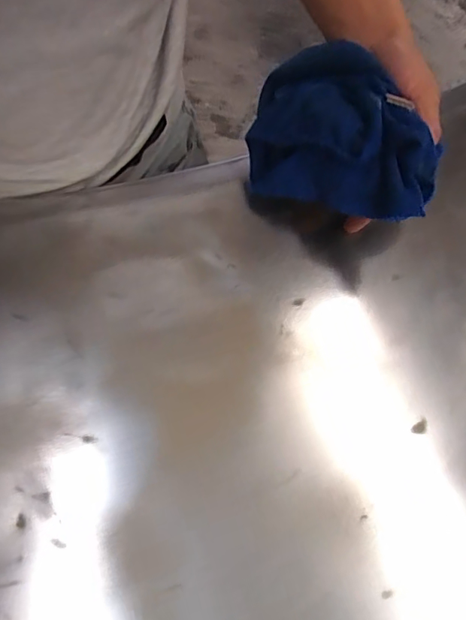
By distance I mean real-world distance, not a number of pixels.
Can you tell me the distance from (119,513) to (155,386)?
3.84 inches

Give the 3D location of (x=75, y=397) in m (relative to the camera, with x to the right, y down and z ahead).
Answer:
(-0.125, 0.069, 0.369)

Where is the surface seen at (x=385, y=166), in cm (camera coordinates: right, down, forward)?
(11.1, -10.4, 33.7)

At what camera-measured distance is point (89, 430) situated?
362 mm

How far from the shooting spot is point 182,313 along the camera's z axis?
0.385m

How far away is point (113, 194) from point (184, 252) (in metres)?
0.087

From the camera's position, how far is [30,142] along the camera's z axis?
1.217ft

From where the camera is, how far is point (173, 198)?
0.415m

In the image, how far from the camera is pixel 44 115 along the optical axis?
358mm

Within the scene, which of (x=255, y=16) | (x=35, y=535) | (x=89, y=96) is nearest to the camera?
(x=35, y=535)

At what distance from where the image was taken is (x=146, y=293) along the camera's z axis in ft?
1.272

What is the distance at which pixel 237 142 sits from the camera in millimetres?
1573

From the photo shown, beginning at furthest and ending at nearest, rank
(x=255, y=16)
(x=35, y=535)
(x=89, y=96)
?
1. (x=255, y=16)
2. (x=89, y=96)
3. (x=35, y=535)

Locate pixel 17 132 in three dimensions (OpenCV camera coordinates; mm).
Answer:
(-164, -136, 355)

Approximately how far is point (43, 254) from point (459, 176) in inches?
15.01

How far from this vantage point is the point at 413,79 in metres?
0.349

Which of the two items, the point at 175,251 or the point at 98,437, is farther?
the point at 175,251

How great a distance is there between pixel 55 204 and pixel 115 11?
0.540ft

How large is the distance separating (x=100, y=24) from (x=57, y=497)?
0.345 meters

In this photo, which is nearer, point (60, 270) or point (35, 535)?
point (35, 535)

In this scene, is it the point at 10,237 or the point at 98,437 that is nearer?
the point at 98,437

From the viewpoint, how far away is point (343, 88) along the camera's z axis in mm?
353
